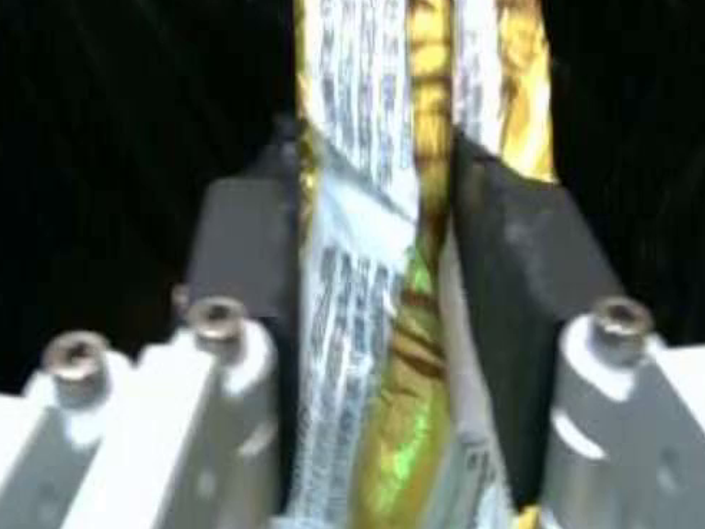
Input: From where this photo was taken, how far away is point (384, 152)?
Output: 11.6 cm
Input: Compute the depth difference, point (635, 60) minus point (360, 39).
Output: 5.9 cm
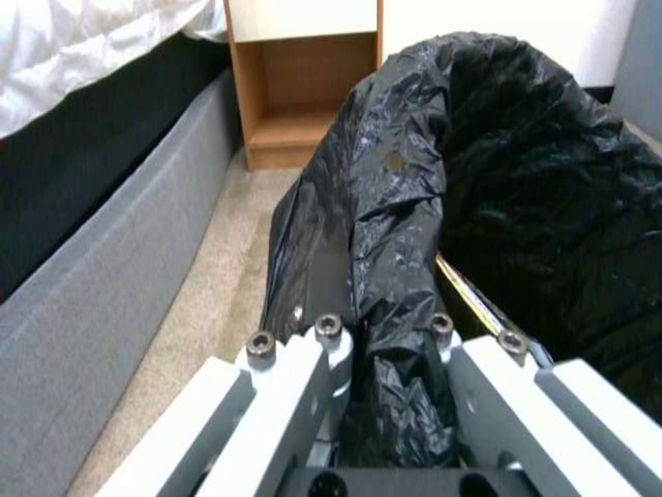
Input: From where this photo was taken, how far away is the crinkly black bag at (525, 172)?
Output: 18.9 cm
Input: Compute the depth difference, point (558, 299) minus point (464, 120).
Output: 6.3 cm
